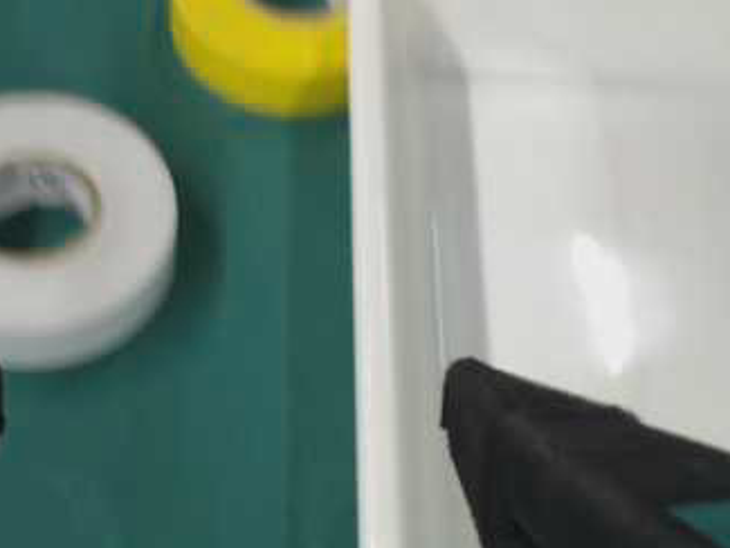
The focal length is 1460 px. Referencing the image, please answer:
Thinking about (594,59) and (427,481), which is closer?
(427,481)

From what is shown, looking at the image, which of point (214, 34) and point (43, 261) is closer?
point (43, 261)

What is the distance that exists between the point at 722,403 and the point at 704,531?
0.30 metres

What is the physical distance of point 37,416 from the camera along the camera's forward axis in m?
0.37

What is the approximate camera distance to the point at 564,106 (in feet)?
1.46

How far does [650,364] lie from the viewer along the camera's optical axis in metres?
0.39

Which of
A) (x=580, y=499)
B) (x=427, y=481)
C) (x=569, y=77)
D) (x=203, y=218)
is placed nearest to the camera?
(x=580, y=499)

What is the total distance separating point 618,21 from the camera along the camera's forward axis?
443 millimetres

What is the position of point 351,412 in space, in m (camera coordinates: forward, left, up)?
(0.377, 0.003, -0.036)

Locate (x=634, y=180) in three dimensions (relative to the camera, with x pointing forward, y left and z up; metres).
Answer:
(0.431, -0.078, 0.027)

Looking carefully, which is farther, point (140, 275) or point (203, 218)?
point (203, 218)

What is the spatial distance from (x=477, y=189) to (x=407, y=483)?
0.12 metres

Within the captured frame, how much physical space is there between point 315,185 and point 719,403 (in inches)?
4.97

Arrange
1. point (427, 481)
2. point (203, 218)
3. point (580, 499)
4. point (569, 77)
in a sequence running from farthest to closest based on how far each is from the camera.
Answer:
point (569, 77)
point (203, 218)
point (427, 481)
point (580, 499)

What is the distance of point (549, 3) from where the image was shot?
438 millimetres

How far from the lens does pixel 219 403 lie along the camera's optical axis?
374mm

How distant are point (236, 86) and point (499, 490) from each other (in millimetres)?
308

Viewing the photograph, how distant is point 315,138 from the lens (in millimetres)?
428

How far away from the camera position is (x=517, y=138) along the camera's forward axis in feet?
1.43

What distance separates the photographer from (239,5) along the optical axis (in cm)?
42.9

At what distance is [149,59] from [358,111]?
0.09 metres

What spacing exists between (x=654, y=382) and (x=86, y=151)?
0.538 ft

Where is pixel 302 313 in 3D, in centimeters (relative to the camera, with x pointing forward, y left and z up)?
(39.3, 1.7, -1.1)
